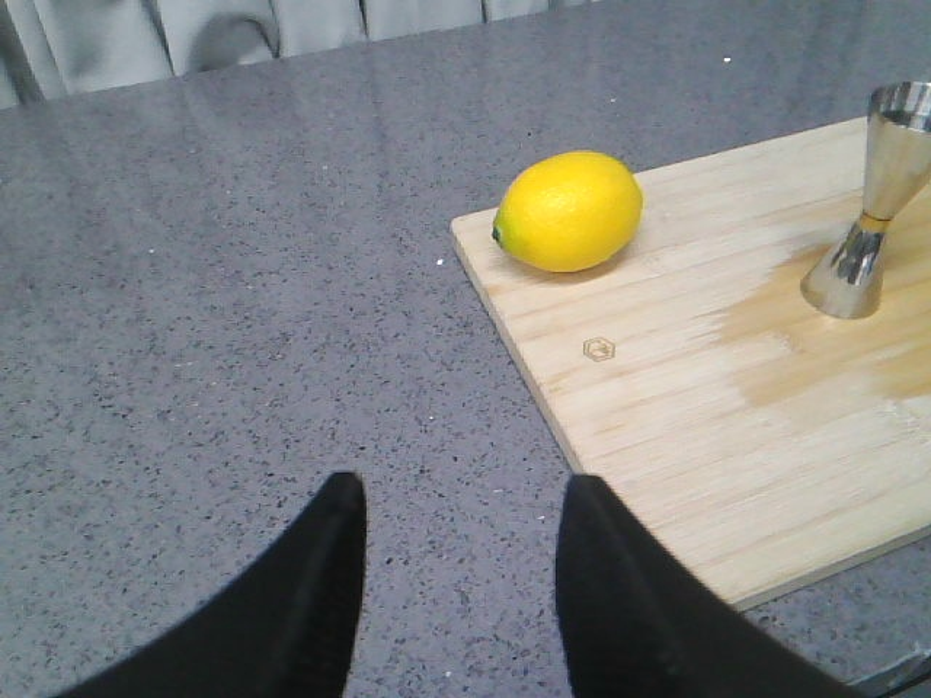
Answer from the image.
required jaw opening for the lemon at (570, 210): 0.075 meters
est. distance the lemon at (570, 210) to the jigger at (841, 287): 0.151 meters
